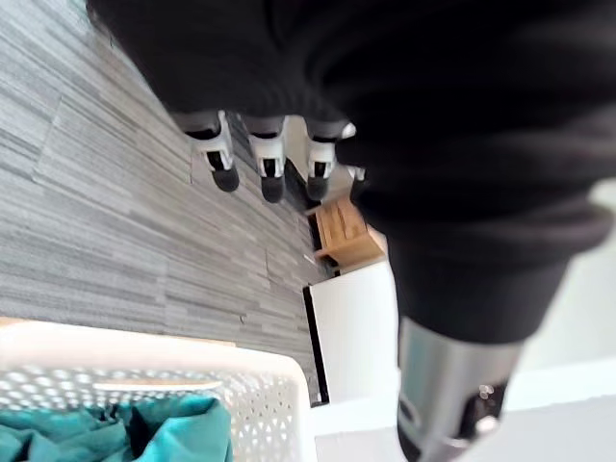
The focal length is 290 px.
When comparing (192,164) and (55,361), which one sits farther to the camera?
(192,164)

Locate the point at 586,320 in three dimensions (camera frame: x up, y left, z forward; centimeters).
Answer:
(-35.2, -122.2, 129.1)

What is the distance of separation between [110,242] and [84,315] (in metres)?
0.19

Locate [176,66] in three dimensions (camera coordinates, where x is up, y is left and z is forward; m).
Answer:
(0.044, 0.035, 0.074)

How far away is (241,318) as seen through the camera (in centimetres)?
106.0

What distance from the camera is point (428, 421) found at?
0.07 meters

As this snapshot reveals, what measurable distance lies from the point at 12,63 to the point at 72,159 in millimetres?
244

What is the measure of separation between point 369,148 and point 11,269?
0.76 m

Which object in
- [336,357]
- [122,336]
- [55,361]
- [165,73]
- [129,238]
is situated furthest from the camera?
[336,357]

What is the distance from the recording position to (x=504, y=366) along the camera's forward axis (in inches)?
2.41

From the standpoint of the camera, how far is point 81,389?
155 mm

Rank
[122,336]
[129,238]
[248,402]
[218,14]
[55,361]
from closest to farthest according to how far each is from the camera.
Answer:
1. [218,14]
2. [55,361]
3. [122,336]
4. [248,402]
5. [129,238]

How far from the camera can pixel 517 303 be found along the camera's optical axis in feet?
0.18

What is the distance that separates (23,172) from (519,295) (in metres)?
0.87

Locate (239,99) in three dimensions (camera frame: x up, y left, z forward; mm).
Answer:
(40, 21, 81)

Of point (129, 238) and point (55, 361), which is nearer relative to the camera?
point (55, 361)

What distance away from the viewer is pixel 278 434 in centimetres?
24.2

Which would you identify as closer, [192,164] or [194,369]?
[194,369]

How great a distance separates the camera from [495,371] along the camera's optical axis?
0.06 meters

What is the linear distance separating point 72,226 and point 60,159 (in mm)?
171

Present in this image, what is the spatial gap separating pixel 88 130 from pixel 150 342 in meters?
0.88

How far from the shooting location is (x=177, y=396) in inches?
8.97

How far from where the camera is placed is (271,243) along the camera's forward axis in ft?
4.81
